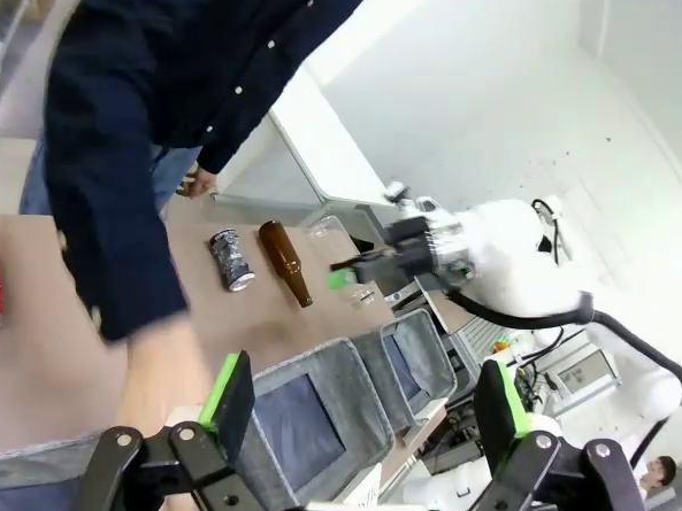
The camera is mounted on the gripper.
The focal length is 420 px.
Input: Along the viewing direction, how far away is the surface at <597, 381>? (Unit: cm)
Output: ~173 cm
Input: How much distance separates the camera from the surface at <589, 357>? (Unit: cm)
Output: ~237 cm
Input: Out of the surface at <419, 28> and the surface at <617, 171>, which is closer in?
Output: the surface at <419, 28>
Input: Estimate the depth separation of the surface at <594, 100> relative to the surface at <380, 453>. (Unit: cm)
Output: ~208 cm
Input: Between the surface at <597, 381> and the surface at <419, 28>, how far is it? (Unit: cm)
Output: ~209 cm
Input: distance from the surface at <594, 100> to the surface at <436, 217>? (Unit: cm)
Output: ~308 cm
Input: Estimate the distance from the camera to the surface at <436, 217>. (Unit: cm)
Output: ~62 cm
